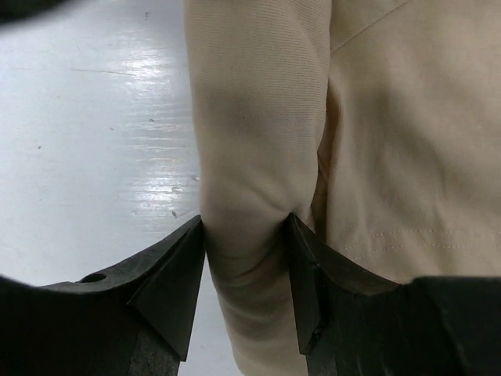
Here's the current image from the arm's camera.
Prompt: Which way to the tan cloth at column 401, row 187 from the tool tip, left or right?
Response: Pretty sure it's right.

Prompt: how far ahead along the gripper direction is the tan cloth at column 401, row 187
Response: Still 0.5 in.

